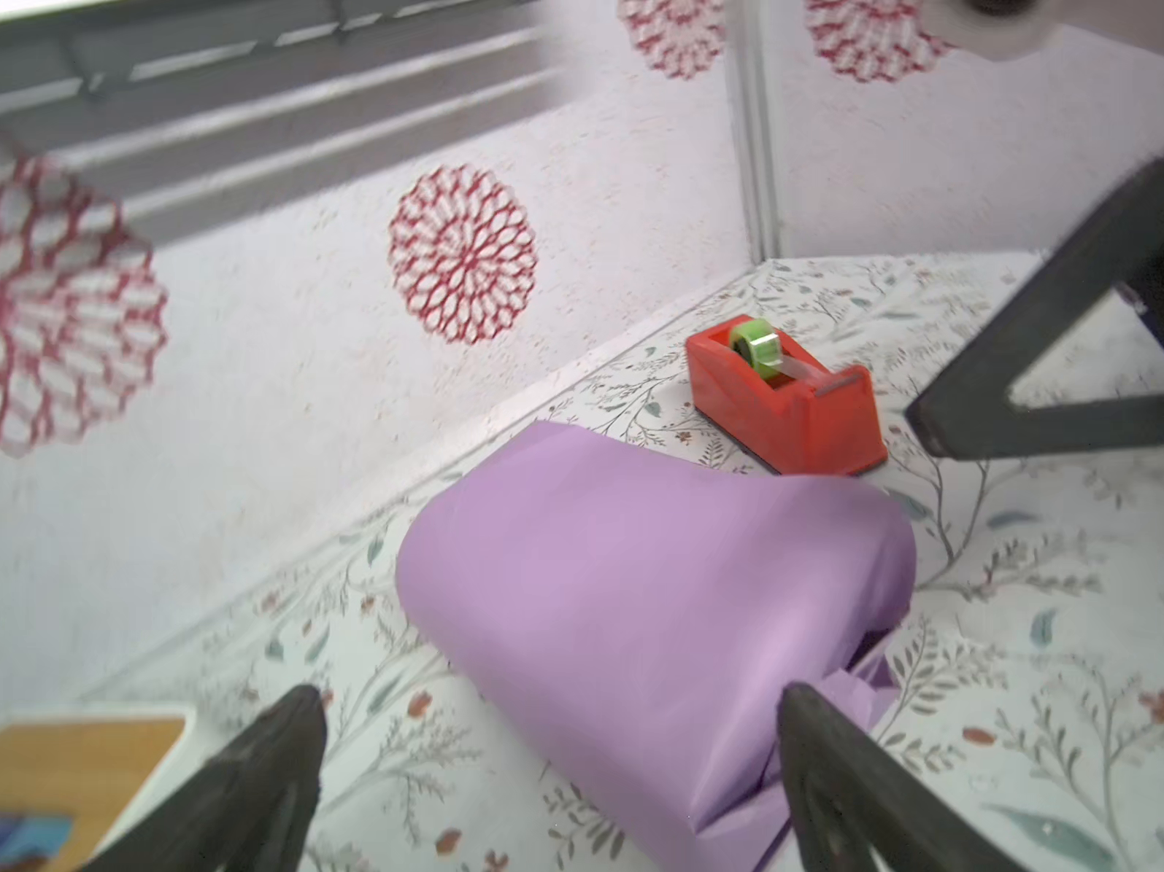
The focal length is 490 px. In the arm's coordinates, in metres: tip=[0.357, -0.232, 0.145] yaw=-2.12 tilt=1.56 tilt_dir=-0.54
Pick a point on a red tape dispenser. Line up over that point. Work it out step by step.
Red tape dispenser: pixel (784, 393)
Going straight down, the gripper lands: below the image
Gap right in the image ≈ 0.128 m
Gap up in the image ≈ 0.234 m
Image right, in the arm's axes = (cos(yaw), sin(yaw)) = (cos(-2.12), sin(-2.12)) = (-0.522, -0.853)
Image up, in the arm's axes = (-sin(yaw), cos(yaw)) = (0.853, -0.522)
Move = gap right · image right + gap up · image up = 0.128 · (-0.522, -0.853) + 0.234 · (0.853, -0.522) = (0.133, -0.231) m
Target = tip + move = (0.357, -0.232) + (0.133, -0.231) = (0.490, -0.463) m
Length of the move = √(0.133² + (-0.231)²) = 0.267 m
Lined up before the move (within 0.02 m)? 0.267 ≥ 0.02, so no
